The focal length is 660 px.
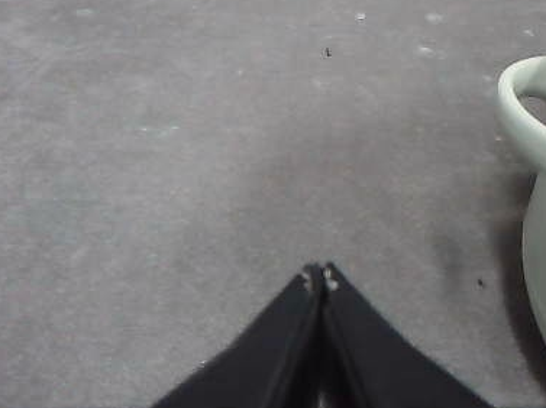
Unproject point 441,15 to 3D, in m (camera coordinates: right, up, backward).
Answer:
(0.149, 0.168, -0.565)

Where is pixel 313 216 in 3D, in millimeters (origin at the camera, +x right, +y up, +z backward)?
(21, -6, -342)

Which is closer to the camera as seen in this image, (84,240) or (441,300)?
(441,300)

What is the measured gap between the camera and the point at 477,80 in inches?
18.34

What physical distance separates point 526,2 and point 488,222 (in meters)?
0.348

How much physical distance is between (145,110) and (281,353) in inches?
14.10

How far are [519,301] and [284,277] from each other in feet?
0.348

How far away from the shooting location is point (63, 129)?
41.3 cm

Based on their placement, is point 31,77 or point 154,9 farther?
point 154,9

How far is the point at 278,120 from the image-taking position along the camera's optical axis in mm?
420

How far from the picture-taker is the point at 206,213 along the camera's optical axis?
344 mm

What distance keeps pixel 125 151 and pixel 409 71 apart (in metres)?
0.216

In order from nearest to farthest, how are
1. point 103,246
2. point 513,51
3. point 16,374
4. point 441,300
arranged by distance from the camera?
1. point 16,374
2. point 441,300
3. point 103,246
4. point 513,51

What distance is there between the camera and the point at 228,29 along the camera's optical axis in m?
0.540

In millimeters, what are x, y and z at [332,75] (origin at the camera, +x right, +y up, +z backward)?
(43, 93, -470)

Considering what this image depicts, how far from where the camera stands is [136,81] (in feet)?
1.527

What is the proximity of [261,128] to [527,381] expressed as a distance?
0.221 metres

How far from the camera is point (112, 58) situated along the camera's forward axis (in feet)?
1.622

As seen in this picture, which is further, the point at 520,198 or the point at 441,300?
the point at 520,198

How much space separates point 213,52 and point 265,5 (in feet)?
0.358

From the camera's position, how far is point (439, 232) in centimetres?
33.0

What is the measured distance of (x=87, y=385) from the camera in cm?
26.3

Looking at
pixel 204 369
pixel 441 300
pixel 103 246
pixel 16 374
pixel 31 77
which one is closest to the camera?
pixel 204 369
